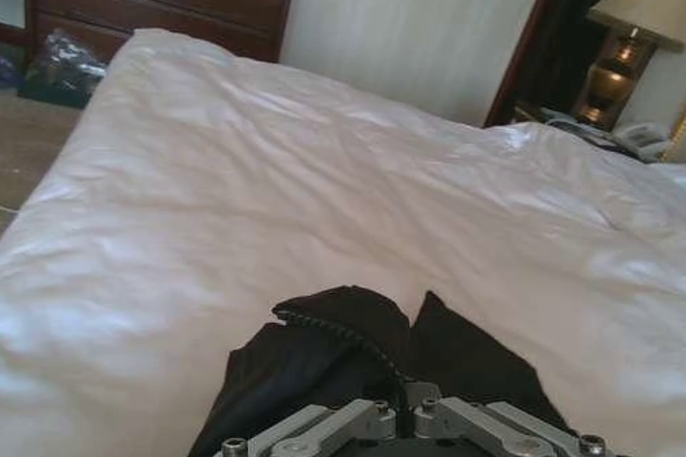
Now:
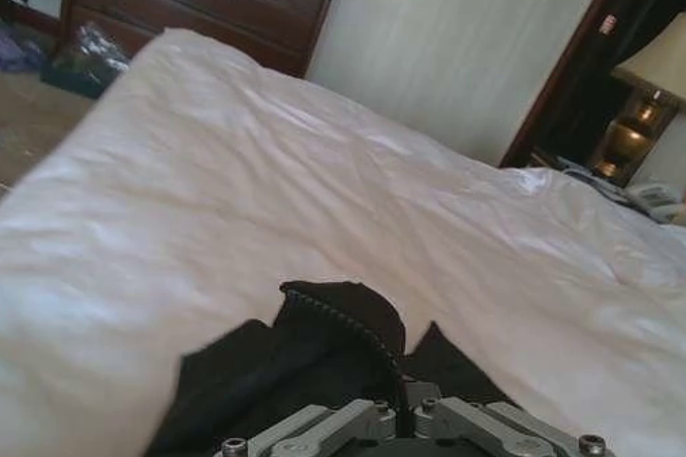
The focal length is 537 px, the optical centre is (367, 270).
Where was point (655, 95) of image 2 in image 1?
[632, 33]
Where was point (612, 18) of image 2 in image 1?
out of view
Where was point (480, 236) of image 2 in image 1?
[471, 200]
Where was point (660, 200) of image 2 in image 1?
[647, 139]
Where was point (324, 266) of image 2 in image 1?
[323, 251]
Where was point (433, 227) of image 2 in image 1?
[423, 197]
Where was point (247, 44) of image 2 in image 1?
[217, 31]
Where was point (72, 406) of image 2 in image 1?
[111, 411]
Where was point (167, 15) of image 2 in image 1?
[132, 12]
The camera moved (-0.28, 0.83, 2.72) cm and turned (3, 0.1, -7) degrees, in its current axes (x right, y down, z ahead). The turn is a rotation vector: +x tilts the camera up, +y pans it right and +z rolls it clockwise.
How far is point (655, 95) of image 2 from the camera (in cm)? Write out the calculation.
Same point in image 1: (632, 33)
Lens distortion: small
Without the rotation = (632, 33) rotated by (-3, -0.1, 7) degrees = (650, 99)
Parallax in x = 650 − 655 = -5 px, too small to triangulate
Depth by eye ≈ 229.9 cm
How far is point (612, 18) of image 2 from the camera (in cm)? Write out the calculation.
Same point in image 1: out of view, so can't triangulate
Depth by eye ≈ 331.5 cm
